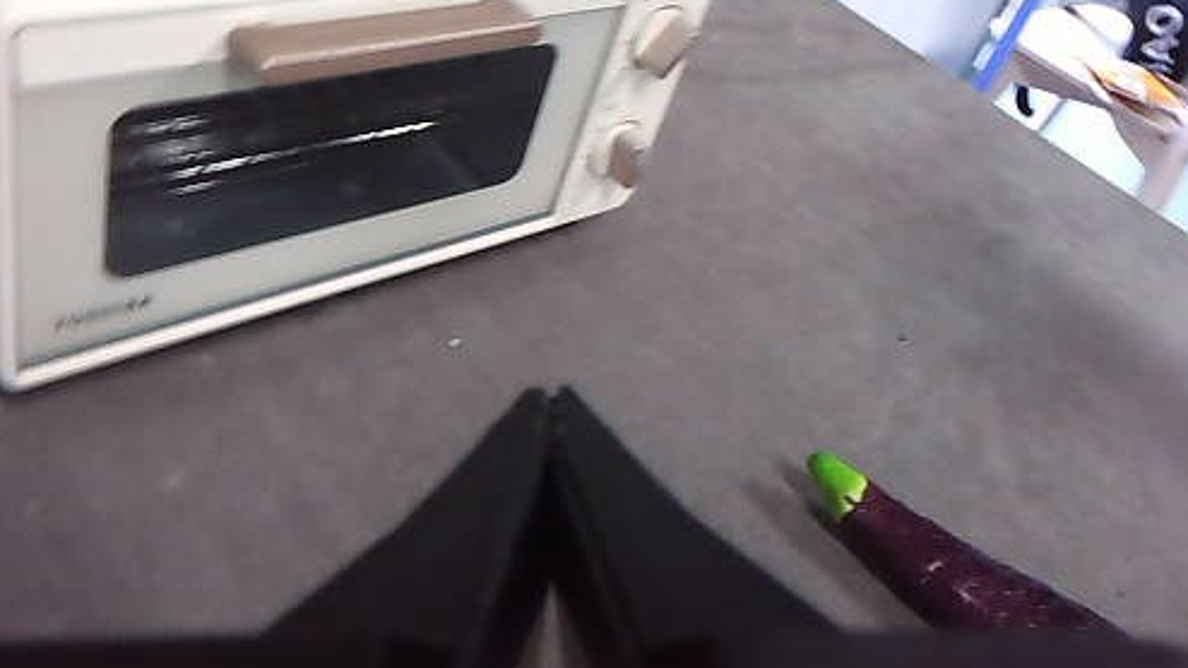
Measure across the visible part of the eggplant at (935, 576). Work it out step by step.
Physical size: about 4.0 cm
Edges: (915, 611), (958, 539)
Apparent size = sqrt((958 - 915)^2 + (611 - 539)^2) = 84 px
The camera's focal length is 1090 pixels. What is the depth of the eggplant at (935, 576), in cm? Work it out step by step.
Distance = focal length * physical size / apparent size = 1090 * 4.0 / 84 = 51.9 cm
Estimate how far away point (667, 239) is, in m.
0.702
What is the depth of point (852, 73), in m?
0.968
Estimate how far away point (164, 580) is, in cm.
43.6
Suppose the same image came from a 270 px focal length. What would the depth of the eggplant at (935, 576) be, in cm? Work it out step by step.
Distance = focal length * physical size / apparent size = 270 * 4.0 / 84 = 12.9 cm
